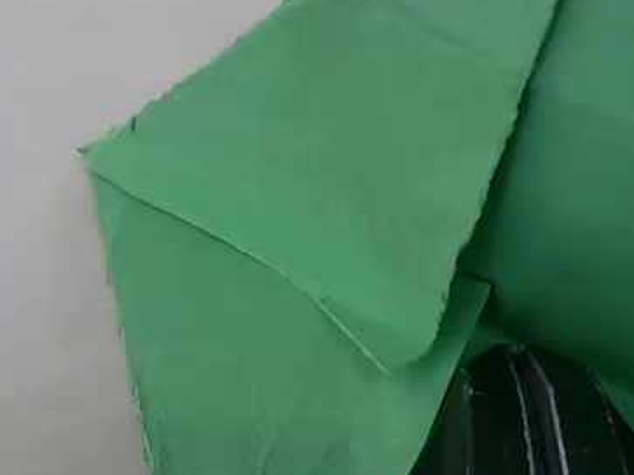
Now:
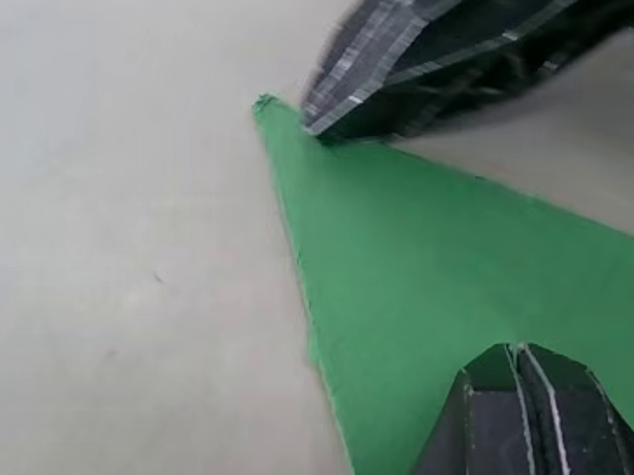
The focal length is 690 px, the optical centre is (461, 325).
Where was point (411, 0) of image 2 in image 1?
moved
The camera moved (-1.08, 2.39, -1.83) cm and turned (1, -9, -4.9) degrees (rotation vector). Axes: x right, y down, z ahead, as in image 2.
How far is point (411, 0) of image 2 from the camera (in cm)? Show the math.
In image 1: it moved, so can't triangulate
Estimated depth ≈ 10.4 cm
